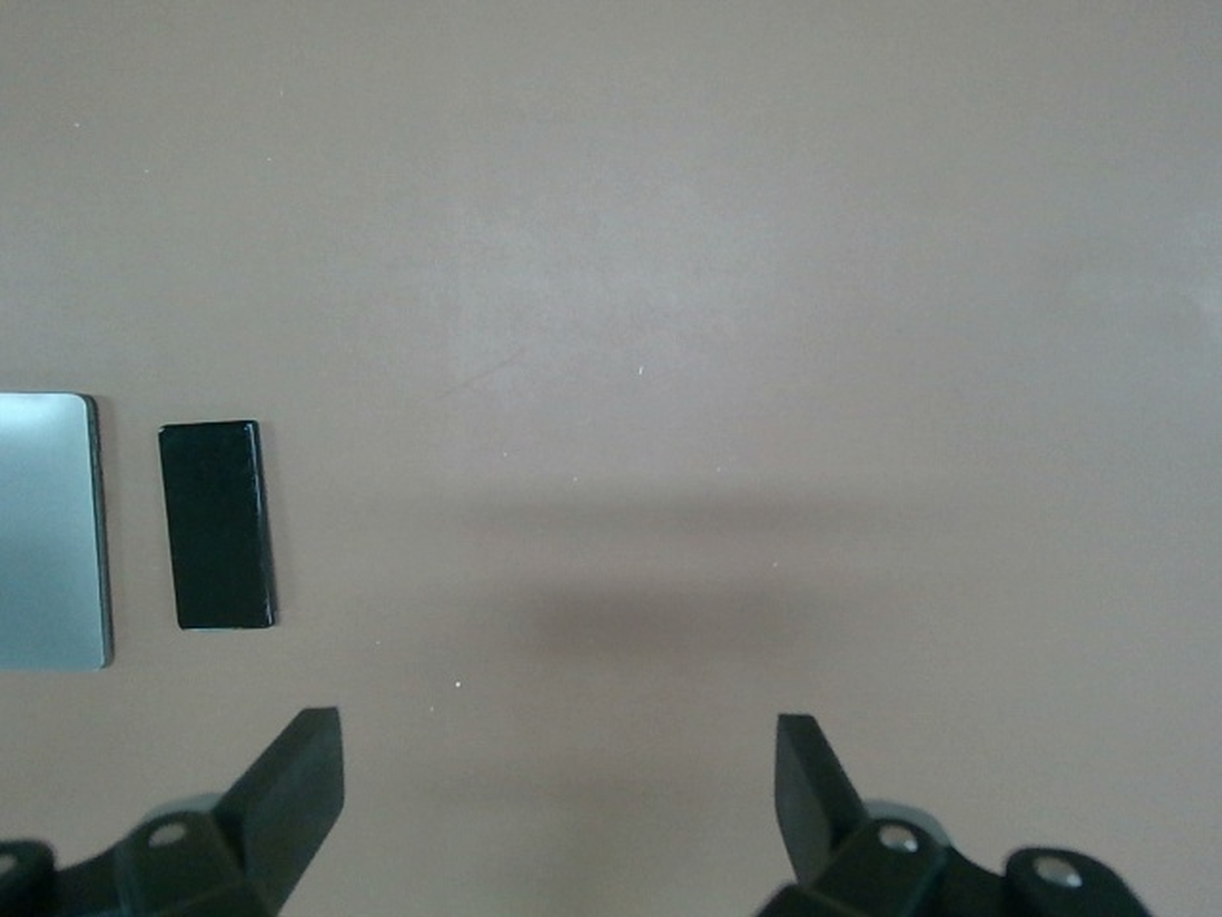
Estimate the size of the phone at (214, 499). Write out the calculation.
True span ≈ 15.6 cm
Edges: (207, 423), (228, 628)
Span in the image = √((228 - 207)² + (628 - 423)²) = 206 px
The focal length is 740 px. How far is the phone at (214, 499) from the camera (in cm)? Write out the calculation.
Depth = focal length × true span / span in the image = 740 × 15.6 / 206 = 56.0 cm
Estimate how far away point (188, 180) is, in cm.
53.0
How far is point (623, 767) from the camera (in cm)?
57.3
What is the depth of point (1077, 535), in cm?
55.2
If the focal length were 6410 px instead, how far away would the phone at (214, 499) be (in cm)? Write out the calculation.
Depth = focal length × true span / span in the image = 6410 × 15.6 / 206 = 485.4 cm
